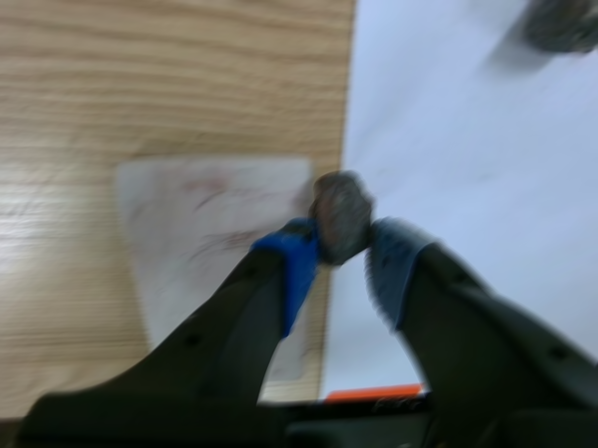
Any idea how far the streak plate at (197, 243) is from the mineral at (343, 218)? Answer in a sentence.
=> That's roughly 2.0 inches.
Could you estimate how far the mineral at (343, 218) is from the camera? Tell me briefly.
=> Looks like 5.0 inches.
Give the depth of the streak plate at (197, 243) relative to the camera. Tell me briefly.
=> Looks like 4.8 inches.
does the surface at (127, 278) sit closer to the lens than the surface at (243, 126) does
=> No
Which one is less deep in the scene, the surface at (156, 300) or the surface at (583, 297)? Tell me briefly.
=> The surface at (156, 300).
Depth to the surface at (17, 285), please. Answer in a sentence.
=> The camera is 5.4 inches from the surface at (17, 285).
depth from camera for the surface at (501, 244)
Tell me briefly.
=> Close to 5.9 inches.
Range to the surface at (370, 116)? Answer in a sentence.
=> It's about 4.7 inches away.
